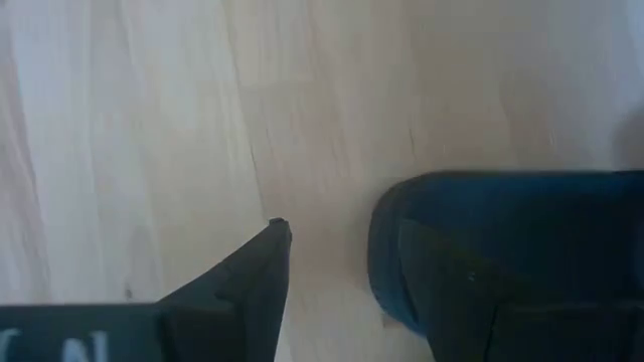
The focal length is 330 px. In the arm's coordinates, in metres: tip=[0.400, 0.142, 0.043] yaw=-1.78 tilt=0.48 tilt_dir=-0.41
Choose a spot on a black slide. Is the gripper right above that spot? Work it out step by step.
Black slide: at (387, 246)
Where the gripper would land: (328, 230)
Gap right in the picture ≈ 0.026 m
Gap up in the picture ≈ -0.008 m
Picture right, in the arm's axes = (cos(yaw), sin(yaw)) = (cos(-1.78), sin(-1.78)) = (-0.208, -0.978)
Picture up, in the arm's axes = (-sin(yaw), cos(yaw)) = (0.978, -0.208)
Move = gap right × picture right + gap up × picture up = 0.026 × (-0.208, -0.978) + (-0.008) × (0.978, -0.208) = (-0.013, -0.024) m
New position = tip + move = (0.400, 0.142) + (-0.013, -0.024) = (0.387, 0.118) m
Length of the move = √((-0.013)² + (-0.024)²) = 0.027 m
Lined up (within 0.02 m)? 0.027 ≥ 0.02, so no
